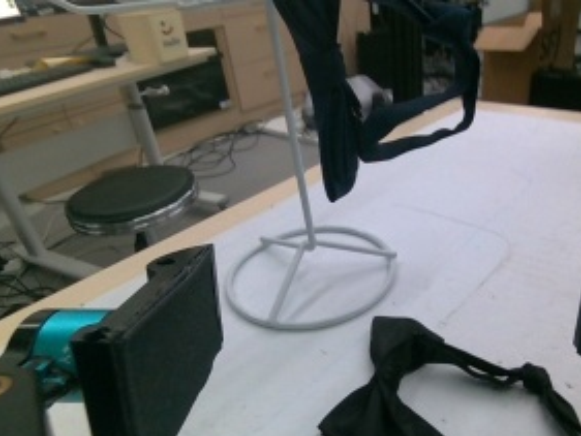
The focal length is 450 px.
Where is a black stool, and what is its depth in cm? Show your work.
Position in the image: (123, 203)
Edge pixels: (81, 233), (192, 177)
Size in pixels = sqrt((192 - 81)**2 + (233 - 177)**2) = 124 px
Real size ~ 28.7 cm
Distance from the camera = focal length * real size / size in pixels = 450 * 28.7 / 124 = 104.2 cm
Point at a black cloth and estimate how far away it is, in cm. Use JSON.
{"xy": [373, 426], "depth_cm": 22.5}
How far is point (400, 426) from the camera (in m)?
0.225
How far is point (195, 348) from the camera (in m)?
0.086
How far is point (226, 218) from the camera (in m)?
0.503
